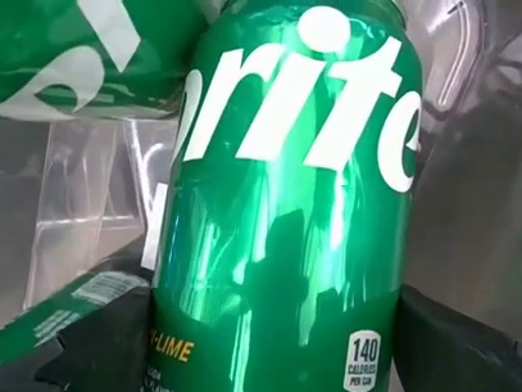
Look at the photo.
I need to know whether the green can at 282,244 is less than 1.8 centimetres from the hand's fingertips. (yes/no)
no
